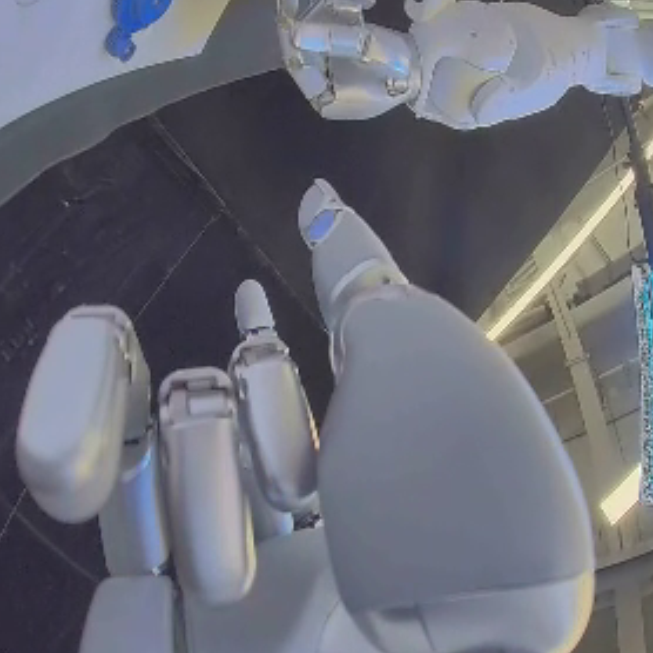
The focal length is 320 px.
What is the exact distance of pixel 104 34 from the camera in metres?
0.181

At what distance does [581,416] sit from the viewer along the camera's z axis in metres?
2.083

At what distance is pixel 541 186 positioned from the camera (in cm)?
112.3

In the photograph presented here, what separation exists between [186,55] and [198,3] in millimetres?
73

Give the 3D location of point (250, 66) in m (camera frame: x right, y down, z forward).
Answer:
(-0.150, -0.395, 0.523)

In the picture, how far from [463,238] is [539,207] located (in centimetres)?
38.9

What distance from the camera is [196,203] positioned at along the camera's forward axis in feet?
2.548

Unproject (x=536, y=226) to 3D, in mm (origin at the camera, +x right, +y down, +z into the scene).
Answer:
(934, -366, 1203)

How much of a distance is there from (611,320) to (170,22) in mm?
3346

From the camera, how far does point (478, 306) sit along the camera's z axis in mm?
1362

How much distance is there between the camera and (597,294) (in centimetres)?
224.1

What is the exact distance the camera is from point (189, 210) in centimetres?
76.9

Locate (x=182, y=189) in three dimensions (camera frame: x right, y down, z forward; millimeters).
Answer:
(-371, -282, 743)

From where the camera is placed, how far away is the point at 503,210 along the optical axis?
3.811 feet

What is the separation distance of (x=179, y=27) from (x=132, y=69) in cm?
6.2

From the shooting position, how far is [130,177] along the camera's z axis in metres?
0.632

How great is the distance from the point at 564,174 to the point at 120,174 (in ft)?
5.311
